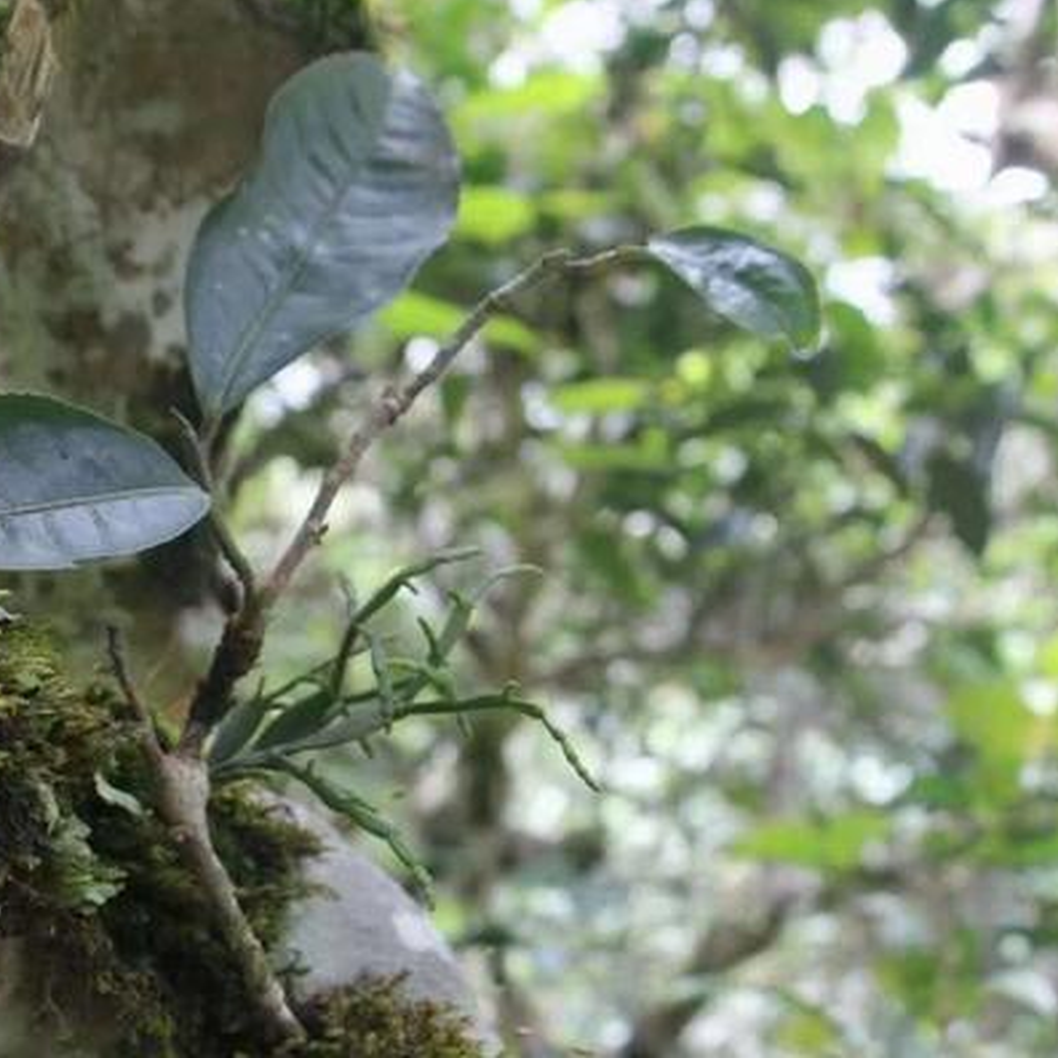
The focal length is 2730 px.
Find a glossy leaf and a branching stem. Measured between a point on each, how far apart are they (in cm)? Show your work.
Glossy leaf: at (17, 490), depth ≈ 51.2 cm
Branching stem: at (351, 460), depth ≈ 54.7 cm
Offset in the image plane ≈ 6.3 cm
Depth offset = 54.7 - 51.2 = 3.5 cm
Total distance = √(offset in the image plane² + depth offset²) = √(6.3² + 3.5²) = 7.2 cm
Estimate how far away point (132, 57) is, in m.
0.687
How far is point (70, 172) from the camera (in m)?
0.685
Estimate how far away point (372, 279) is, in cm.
60.2
